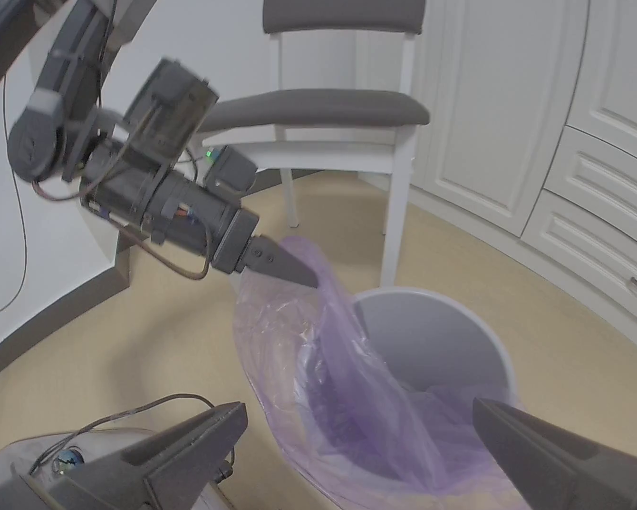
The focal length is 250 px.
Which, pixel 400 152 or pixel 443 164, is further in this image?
pixel 443 164

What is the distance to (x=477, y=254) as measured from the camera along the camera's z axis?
2.304ft

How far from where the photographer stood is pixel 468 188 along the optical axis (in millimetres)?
720

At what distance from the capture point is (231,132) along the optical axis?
1.116ft

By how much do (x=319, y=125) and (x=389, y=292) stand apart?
229 mm

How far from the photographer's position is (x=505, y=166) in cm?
57.9

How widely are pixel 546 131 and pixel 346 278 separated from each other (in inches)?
26.49

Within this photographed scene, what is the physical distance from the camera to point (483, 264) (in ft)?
2.175

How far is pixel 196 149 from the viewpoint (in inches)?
14.80

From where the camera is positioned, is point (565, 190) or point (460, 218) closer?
point (565, 190)

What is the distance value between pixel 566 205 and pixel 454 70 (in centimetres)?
50.8

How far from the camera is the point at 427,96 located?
700mm

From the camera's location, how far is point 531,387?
35.1 centimetres

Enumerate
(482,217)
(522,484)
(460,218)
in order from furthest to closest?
(460,218) > (482,217) > (522,484)

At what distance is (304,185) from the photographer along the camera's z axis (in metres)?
1.194

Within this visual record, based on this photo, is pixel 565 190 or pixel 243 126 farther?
pixel 565 190

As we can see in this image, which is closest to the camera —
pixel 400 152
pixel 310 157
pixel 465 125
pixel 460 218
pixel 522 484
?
pixel 522 484

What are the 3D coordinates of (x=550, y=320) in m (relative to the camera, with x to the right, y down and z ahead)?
(0.614, 0.162, 0.465)

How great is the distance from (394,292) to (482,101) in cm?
66.9

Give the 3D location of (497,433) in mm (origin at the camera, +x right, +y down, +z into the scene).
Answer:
(60, 60, 57)

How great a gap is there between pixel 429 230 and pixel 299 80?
815mm

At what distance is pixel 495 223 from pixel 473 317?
606 millimetres

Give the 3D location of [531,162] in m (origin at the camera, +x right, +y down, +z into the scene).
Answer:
(0.565, -0.273, 0.507)
